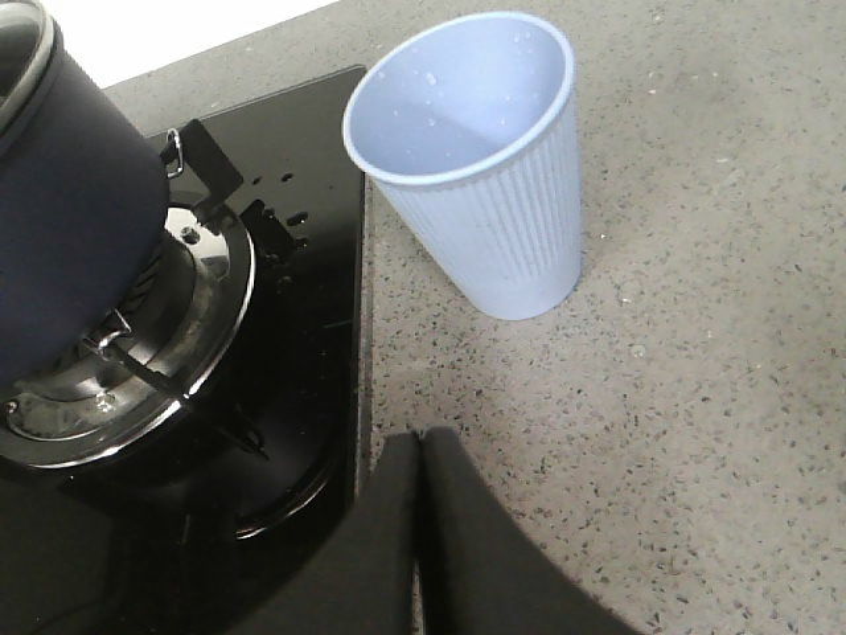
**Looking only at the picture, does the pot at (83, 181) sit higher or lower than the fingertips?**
The pot at (83, 181) is higher in the picture.

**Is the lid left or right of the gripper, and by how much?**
6.9 inches to the left, roughly.

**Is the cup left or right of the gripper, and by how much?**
0.6 inches to the right, roughly.

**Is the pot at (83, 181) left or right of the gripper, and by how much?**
5.3 inches to the left, roughly.

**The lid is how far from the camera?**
The depth is 11.3 inches.

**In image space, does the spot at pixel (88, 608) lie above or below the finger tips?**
The spot at pixel (88, 608) appears below the finger tips in the photo.

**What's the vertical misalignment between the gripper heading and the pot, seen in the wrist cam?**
Nudge it 1.0 inches up.

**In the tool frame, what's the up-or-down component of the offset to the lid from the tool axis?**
Should be 3.4 inches up.

